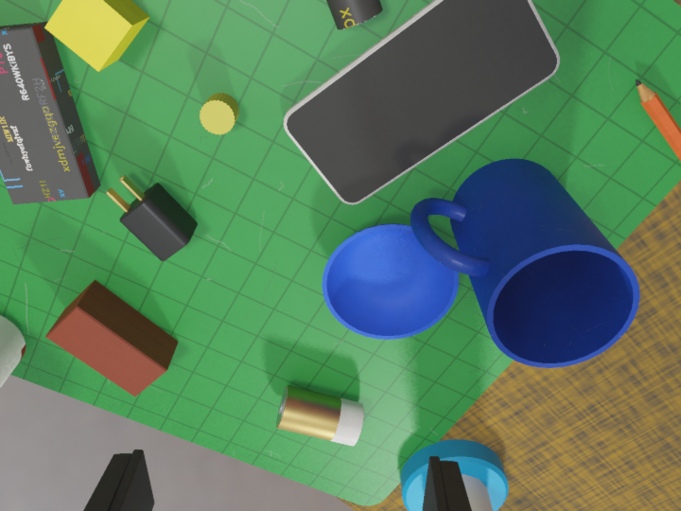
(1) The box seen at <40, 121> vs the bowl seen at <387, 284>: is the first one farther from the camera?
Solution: no
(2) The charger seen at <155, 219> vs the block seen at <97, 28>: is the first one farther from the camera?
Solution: yes
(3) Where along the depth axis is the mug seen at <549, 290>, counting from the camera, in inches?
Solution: approx. 13.7 in
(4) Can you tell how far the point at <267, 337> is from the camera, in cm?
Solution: approx. 42.9 cm
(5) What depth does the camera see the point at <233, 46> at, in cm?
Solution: approx. 32.6 cm
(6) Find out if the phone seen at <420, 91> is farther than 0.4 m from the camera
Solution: no
